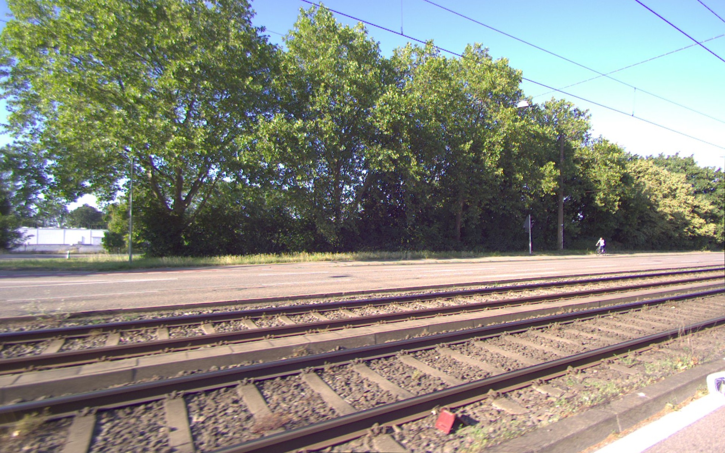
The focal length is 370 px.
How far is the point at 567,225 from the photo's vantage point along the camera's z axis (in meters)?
38.3

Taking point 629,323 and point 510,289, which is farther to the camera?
point 510,289

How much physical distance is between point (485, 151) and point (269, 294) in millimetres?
24801

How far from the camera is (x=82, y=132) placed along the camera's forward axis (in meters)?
19.2

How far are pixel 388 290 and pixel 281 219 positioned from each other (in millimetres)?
20306

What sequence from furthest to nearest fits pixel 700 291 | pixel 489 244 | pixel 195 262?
pixel 489 244
pixel 195 262
pixel 700 291

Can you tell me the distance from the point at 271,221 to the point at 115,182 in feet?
35.6

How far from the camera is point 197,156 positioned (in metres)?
18.4

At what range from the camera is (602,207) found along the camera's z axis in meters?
41.2

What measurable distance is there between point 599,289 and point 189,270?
606 inches

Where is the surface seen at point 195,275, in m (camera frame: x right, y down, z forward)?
(-6.15, 1.62, 13.48)

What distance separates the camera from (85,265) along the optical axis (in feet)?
59.0

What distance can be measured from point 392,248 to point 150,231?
59.5 ft

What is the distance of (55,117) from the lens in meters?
17.4

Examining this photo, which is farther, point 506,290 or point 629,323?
point 506,290

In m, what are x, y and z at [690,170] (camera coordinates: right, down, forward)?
(48.95, -8.47, 55.93)

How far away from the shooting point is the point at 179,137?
17.3 m

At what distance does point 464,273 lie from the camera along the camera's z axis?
1448 centimetres

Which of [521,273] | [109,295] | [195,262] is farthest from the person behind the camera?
[195,262]

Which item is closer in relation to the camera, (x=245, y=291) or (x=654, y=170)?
(x=245, y=291)

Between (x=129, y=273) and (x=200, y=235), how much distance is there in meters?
12.0

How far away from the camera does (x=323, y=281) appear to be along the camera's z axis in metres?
11.8

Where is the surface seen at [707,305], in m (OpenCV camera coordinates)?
(7.71, 1.65, 8.36)
